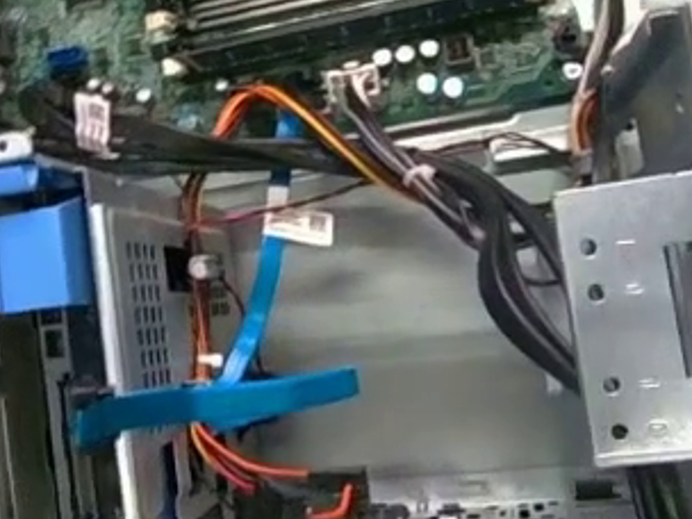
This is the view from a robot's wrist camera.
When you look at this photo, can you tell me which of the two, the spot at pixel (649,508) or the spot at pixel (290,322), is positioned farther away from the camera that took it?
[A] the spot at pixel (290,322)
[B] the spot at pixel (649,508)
A

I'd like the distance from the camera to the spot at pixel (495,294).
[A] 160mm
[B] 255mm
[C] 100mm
B

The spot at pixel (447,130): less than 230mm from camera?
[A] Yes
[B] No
B

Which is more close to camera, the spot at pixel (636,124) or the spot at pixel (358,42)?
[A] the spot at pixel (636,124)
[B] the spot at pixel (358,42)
A

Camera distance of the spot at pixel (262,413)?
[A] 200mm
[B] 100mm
A

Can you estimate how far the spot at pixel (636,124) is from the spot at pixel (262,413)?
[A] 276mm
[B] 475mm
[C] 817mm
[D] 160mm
D

